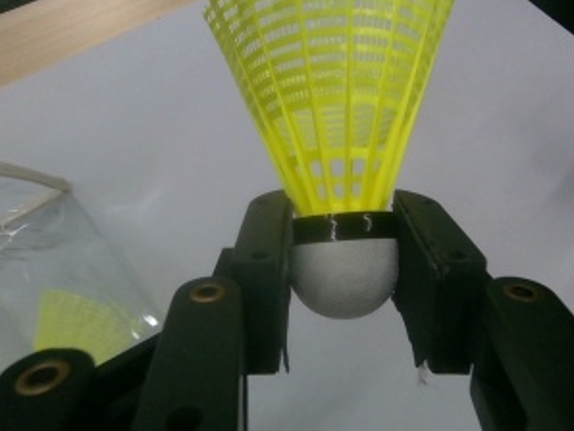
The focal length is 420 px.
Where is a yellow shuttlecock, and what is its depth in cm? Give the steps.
Position in the image: (79, 324)
Opposite edges: (40, 317), (134, 338)
Size in pixels = sqrt((134 - 40)**2 + (338 - 317)**2) = 96 px
Physical size ~ 6.7 cm
Depth = focal length * physical size / size in pixels = 420 * 6.7 / 96 = 29.3 cm
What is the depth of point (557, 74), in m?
0.481
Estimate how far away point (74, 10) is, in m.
0.430
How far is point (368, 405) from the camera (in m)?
0.305
